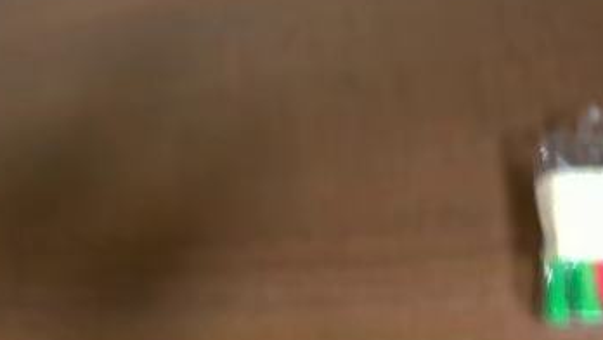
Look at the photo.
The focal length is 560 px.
Input: Which has the lower depth value, the spot at column 293, row 202 or the spot at column 544, row 255?
Output: spot at column 544, row 255
Input: Taking depth into account, what's the distance between the spot at column 293, row 202 and the spot at column 371, row 295 in m?
Output: 0.083
Input: how far away is the spot at column 201, row 151 from the camera in this shot
I need it in m.
Output: 0.417
Input: The spot at column 558, row 132 closer than 0.8 meters to the lens? True or false?
Output: true
Input: Is the spot at column 371, row 295 in front of the spot at column 141, row 28, as seen from the camera? True or false?
Output: true
Input: Let me know the depth of the spot at column 281, row 25. I need it in m.
Output: 0.463
Input: Estimate how far the spot at column 558, row 132 lies from the spot at column 141, row 28 in the physical scene. I need it in m.
Output: 0.341
